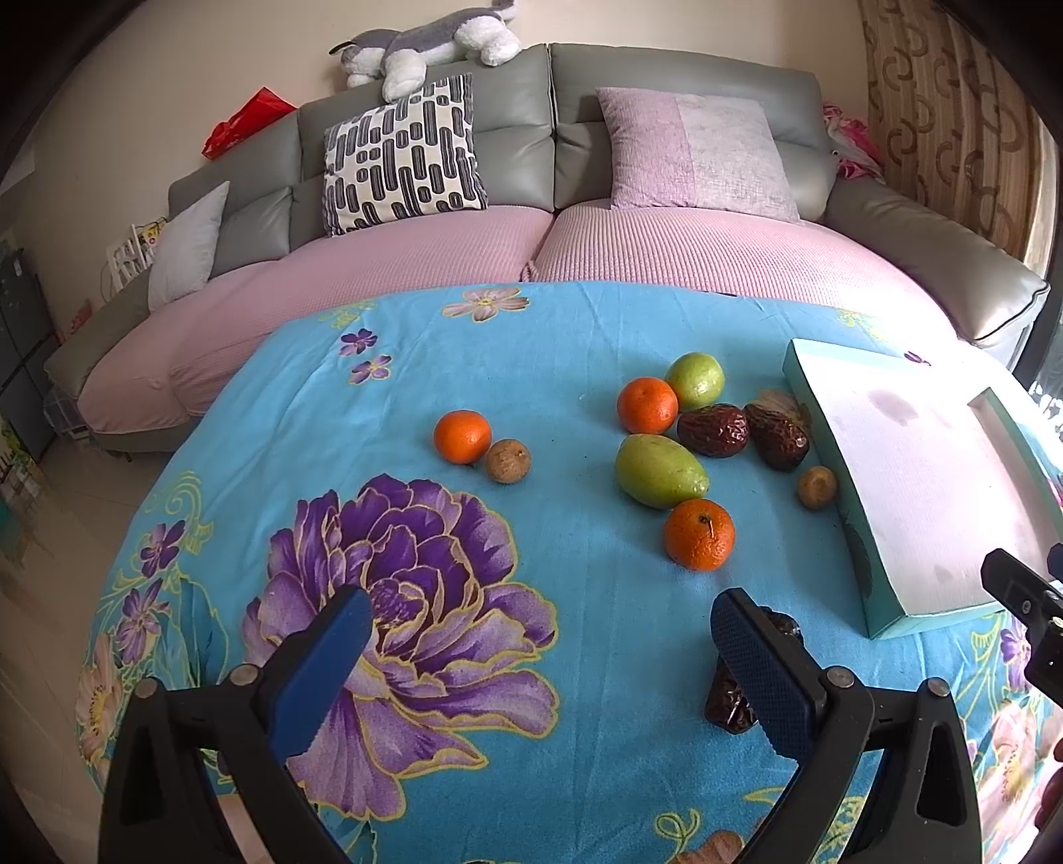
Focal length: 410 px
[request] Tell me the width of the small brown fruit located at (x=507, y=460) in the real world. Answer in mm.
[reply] Probably around 26mm.
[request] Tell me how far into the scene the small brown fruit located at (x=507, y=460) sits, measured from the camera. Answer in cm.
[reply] Around 22.8cm.
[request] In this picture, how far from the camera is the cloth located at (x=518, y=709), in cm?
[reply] 15.1cm or so.
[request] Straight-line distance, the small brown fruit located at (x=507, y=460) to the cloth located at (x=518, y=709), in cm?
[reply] Just about 13.1cm.
